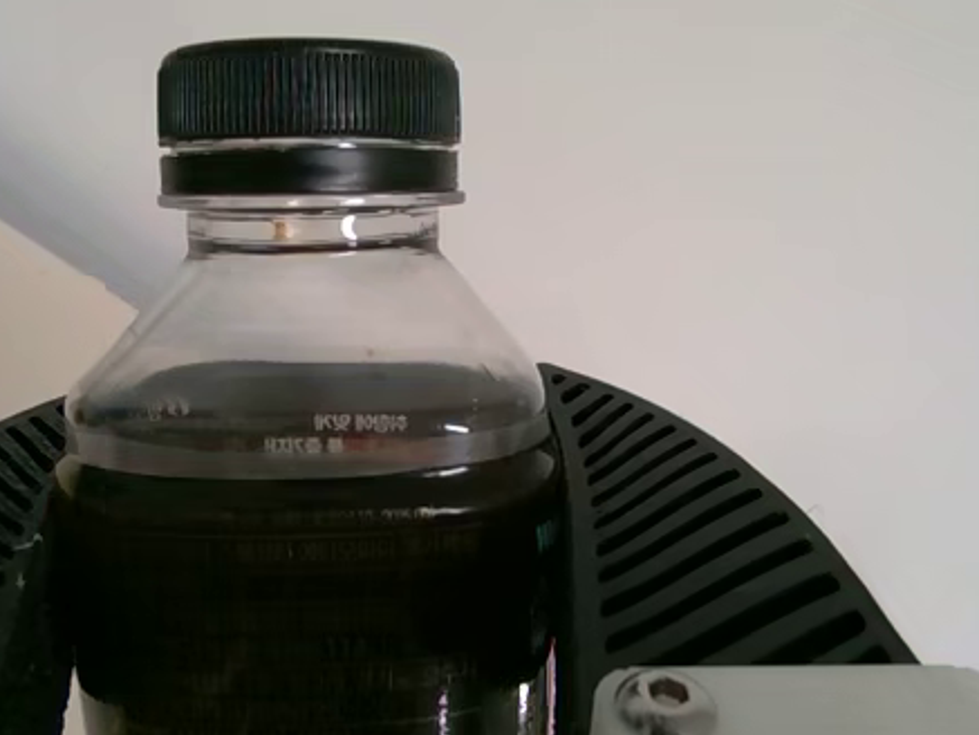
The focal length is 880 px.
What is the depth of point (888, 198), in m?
0.616
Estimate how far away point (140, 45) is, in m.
0.547
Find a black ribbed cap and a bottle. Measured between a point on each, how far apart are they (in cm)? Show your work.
Black ribbed cap: at (225, 90), depth ≈ 9.6 cm
Bottle: at (305, 505), depth ≈ 8.7 cm
Offset across the image ≈ 4.5 cm
Depth offset = 9.6 - 8.7 = 0.9 cm
Distance = √(offset across the image² + depth offset²) = √(4.5² + 0.9²) = 4.6 cm
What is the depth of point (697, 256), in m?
0.664
